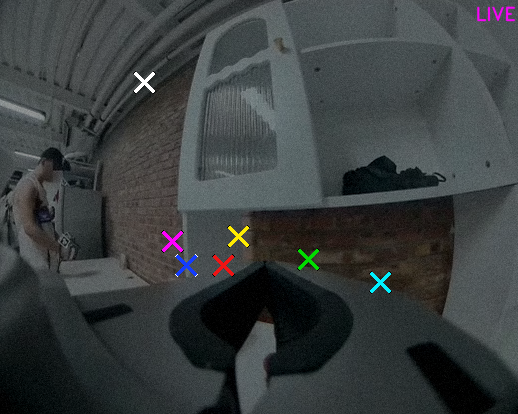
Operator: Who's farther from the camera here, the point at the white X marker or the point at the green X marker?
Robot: Of the point at the white X marker and the point at the green X marker, the more distant from the viewpoint is the point at the white X marker.
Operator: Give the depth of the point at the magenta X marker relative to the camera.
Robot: The scene depth at the point at the magenta X marker is 81.9 centimetres.
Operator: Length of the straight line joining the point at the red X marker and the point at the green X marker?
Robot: The direct distance between the point at the red X marker and the point at the green X marker works out to 28.7 centimetres.
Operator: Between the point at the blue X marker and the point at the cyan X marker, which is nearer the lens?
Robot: For the point at the cyan X marker versus the point at the blue X marker, closer to the camera is the point at the blue X marker.
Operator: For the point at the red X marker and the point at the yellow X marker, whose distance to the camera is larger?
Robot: From the camera's viewpoint, the farther of the point at the red X marker and the point at the yellow X marker is the point at the yellow X marker.
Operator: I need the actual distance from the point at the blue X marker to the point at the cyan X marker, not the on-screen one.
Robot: The straight-line distance between the point at the blue X marker and the point at the cyan X marker is 59.6 centimetres.
